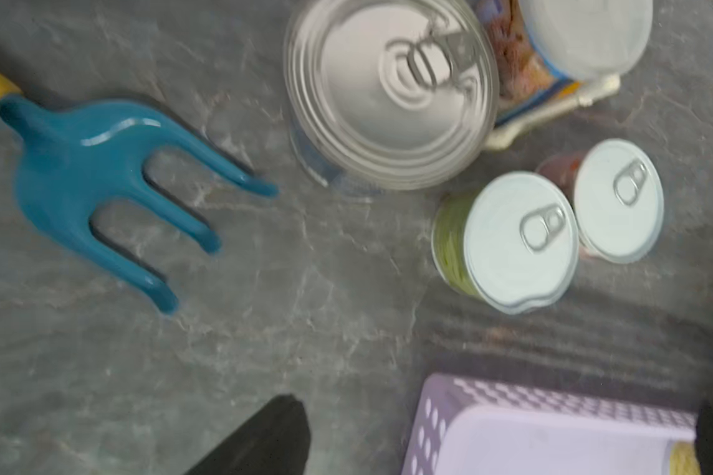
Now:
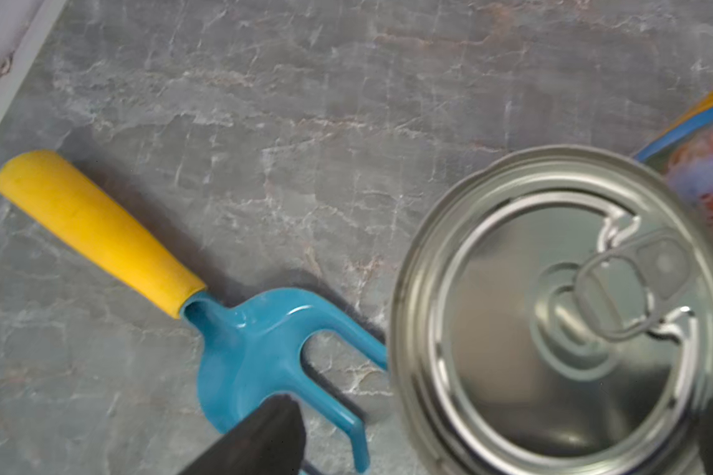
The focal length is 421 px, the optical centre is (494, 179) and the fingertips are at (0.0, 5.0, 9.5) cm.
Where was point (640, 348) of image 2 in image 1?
[445, 95]
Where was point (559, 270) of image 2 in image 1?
[398, 44]
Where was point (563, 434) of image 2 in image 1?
[398, 137]
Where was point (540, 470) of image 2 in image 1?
[384, 154]
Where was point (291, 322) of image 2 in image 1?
[129, 134]
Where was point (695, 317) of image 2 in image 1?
[477, 81]
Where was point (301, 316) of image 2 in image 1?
[141, 130]
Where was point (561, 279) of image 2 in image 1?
[399, 49]
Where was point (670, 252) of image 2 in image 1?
[465, 43]
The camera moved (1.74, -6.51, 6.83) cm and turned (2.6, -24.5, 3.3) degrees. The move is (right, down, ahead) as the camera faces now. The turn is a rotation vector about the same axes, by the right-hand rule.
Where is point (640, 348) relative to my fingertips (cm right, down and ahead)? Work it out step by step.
Match in image 1: (445, 95)
Lens distortion: small
Without the rotation = (445, 95) rotated by (-2.6, 24.5, -3.3) degrees = (625, 110)
Parallax in y = 110 - 348 = -238 px
Pixels from centre = 110 - 179 = -69 px
Depth = (focal length * move down - pixels from centre * move ahead) / parallax = (421 * (-6.51) - (-69) * 6.83) / (-238) = (-2740.71 - (-471.27)) / (-238) = -2269.44 / (-238) = 9.5 cm
Right of the camera ≈ 3.3 cm
Down from the camera ≈ 3.6 cm
From the fingertips = (right, down, depth) - fingertips = (3.3, 3.6, 9.5) - (0.0, 5.0, 9.5) = (3.3, -1.4, 0.0) cm
Would the fingertips close on that exact spot? maybe
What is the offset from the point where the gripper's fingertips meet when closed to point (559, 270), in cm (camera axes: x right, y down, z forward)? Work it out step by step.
Match in image 1: (398, 44)
Lens distortion: small, but non-square pixels can throw off triangulation
Estimated depth ≈ 10.5 cm
Right of the camera ≈ 1.6 cm
Down from the camera ≈ 2.1 cm
From the fingertips = (right, down, depth) - fingertips = (1.6, 2.1, 10.5) - (0.0, 5.0, 9.5) = (1.6, -2.9, 1.0) cm
Would the fingertips close on that exact spot? no
